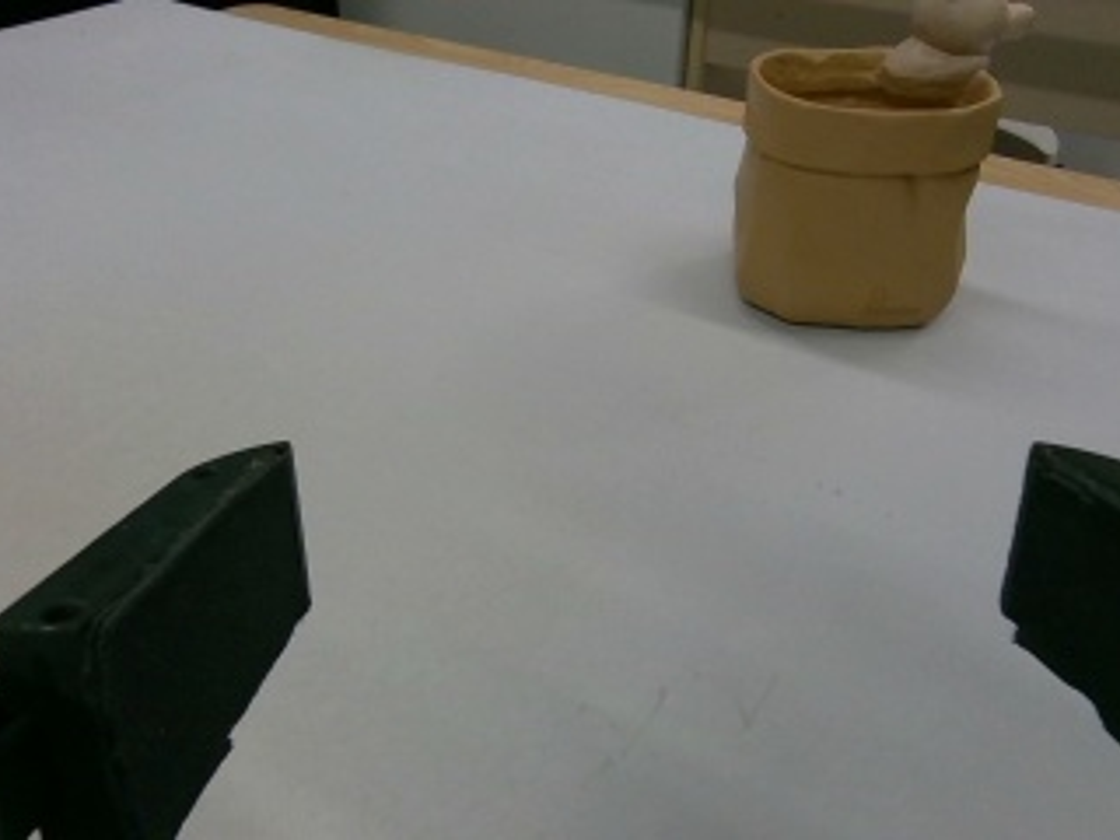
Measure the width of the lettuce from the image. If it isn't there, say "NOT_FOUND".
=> NOT_FOUND
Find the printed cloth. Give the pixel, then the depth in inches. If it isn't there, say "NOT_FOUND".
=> NOT_FOUND
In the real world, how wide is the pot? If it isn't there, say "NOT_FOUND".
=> 2.8 inches
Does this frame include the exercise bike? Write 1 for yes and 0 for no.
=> 0
